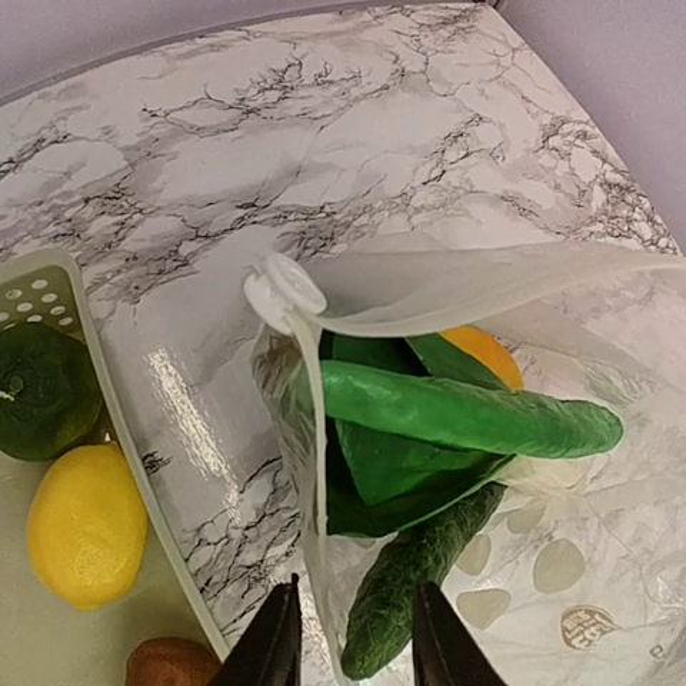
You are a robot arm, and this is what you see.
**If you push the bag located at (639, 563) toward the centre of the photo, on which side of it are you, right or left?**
right

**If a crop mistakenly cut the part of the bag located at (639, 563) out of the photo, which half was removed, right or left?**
right

